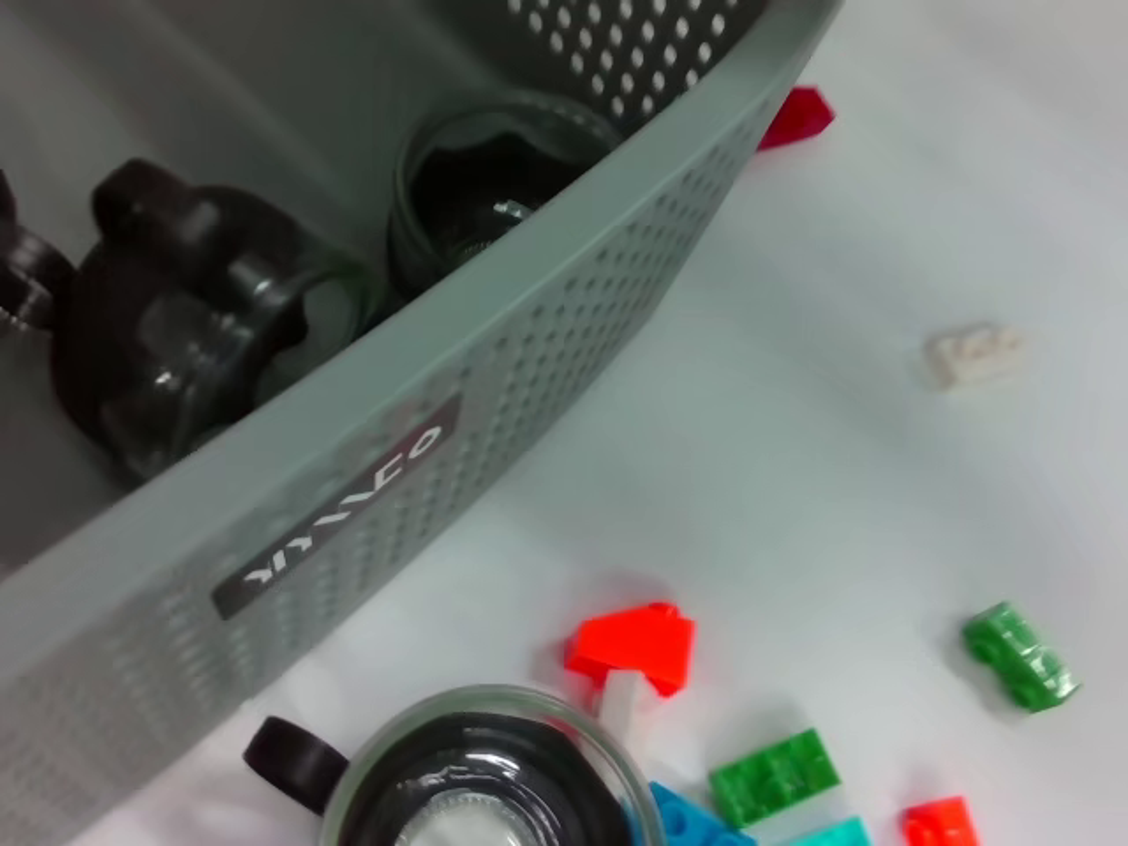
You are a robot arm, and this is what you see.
How long would the green brick near (785, 774) be if I held it up to a ruler (meters)? No need to be exact. Return JSON.
Answer:
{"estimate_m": 0.03}
distance the black handle near (291, 758) and the green brick near (785, 774)
Report lengths in meters. No need to be exact. Return JSON.
Answer:
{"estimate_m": 0.13}
